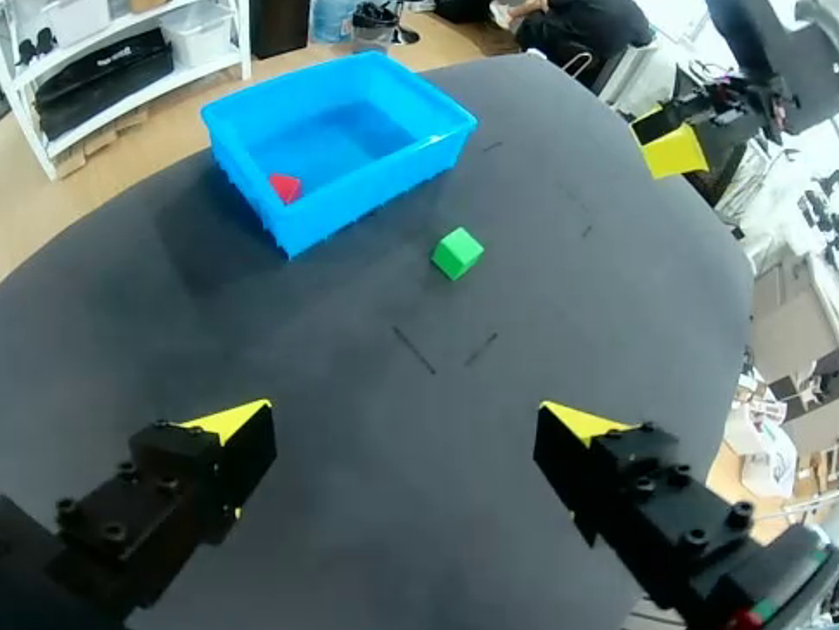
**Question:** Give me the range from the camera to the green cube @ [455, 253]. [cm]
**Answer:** roughly 30.6cm

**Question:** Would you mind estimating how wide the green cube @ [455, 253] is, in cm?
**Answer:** roughly 4.1cm

